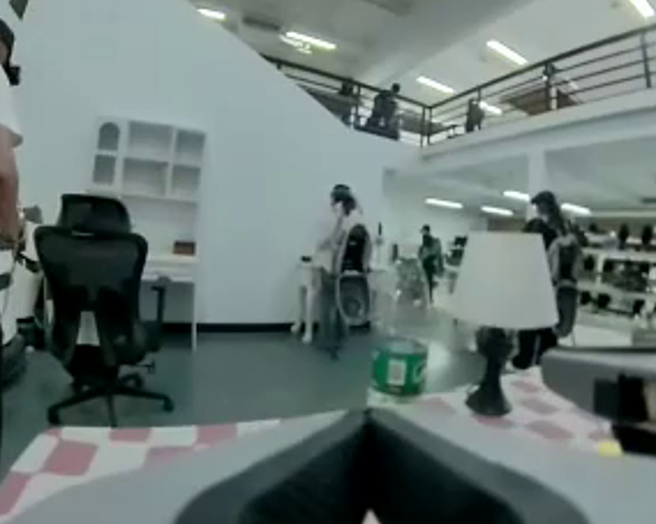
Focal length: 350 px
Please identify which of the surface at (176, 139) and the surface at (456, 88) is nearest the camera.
The surface at (176, 139)
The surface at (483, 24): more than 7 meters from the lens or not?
No
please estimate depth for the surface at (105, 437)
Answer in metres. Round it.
About 0.4 meters
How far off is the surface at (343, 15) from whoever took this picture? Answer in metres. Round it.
About 5.9 meters
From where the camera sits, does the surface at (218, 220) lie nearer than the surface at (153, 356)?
No
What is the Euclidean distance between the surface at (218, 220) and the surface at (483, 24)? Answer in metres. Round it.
About 4.7 meters
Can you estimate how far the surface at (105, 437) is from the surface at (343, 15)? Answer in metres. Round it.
About 7.5 meters
